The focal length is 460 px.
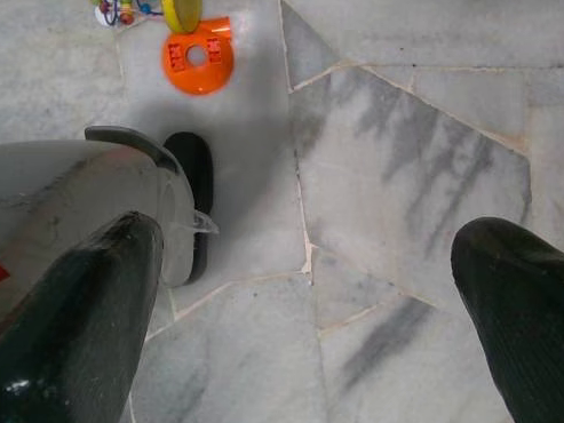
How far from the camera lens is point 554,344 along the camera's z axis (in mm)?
68

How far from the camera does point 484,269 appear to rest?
88 millimetres

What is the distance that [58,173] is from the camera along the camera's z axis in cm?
15.4

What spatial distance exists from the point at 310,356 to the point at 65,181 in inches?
22.06

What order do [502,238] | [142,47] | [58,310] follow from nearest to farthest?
[58,310]
[502,238]
[142,47]

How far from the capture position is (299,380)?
66.1 centimetres

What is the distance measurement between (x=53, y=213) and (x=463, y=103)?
23.45 inches

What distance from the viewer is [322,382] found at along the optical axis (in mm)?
664

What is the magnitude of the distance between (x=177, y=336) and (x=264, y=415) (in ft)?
0.56

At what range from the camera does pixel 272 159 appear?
0.61m

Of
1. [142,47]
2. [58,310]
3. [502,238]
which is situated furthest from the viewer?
[142,47]

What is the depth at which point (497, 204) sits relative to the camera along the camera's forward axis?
0.65 meters

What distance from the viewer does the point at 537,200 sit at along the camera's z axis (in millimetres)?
650

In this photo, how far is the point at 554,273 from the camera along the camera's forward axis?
72 millimetres

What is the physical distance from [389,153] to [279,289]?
237 millimetres

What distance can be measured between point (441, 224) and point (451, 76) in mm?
199

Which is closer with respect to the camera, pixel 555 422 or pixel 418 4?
pixel 555 422

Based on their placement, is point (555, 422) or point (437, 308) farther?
point (437, 308)

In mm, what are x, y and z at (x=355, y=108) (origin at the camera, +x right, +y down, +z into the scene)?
(96, -136, 612)

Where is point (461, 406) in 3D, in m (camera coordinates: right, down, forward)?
(0.262, 0.285, 0.685)

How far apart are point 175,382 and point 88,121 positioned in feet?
1.24

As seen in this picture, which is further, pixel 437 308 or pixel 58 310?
pixel 437 308

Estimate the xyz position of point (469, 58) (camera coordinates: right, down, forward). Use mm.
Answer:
(246, -201, 614)
